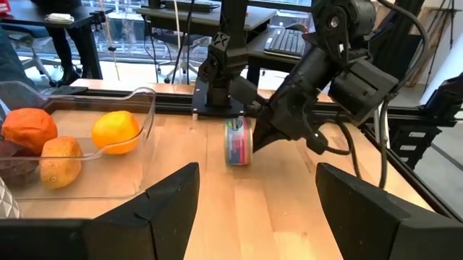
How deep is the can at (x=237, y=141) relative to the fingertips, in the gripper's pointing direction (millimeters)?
About 276 millimeters.

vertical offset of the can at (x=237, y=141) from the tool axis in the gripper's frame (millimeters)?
97 millimeters down.

